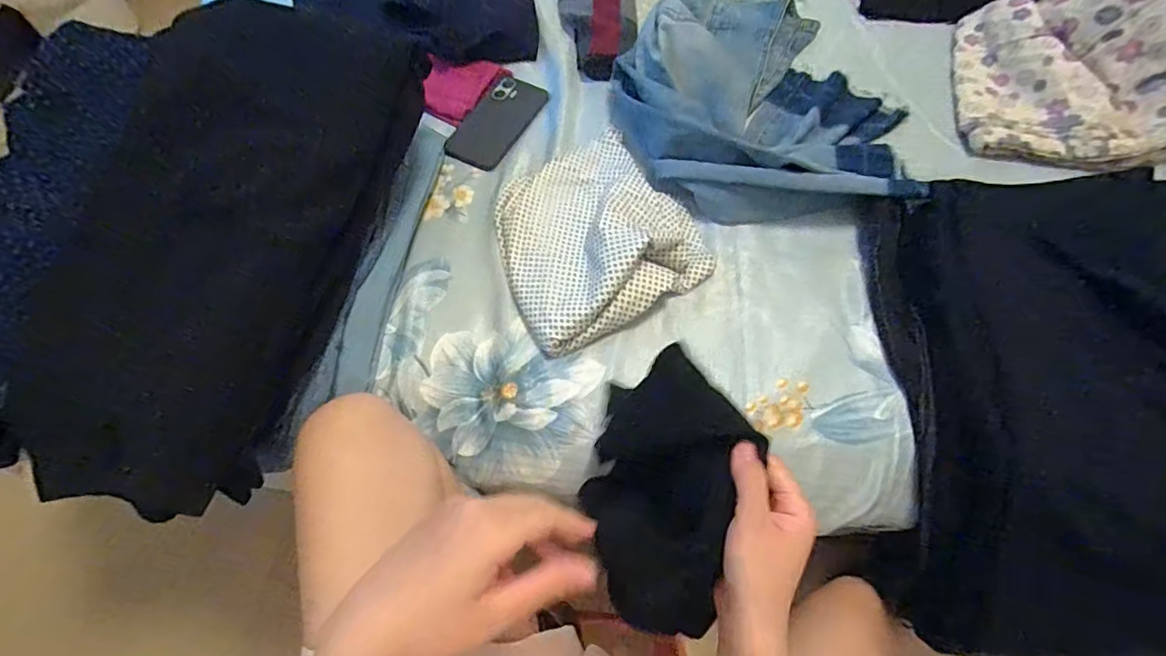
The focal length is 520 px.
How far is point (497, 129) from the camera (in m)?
0.718
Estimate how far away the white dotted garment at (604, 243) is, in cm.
61.0
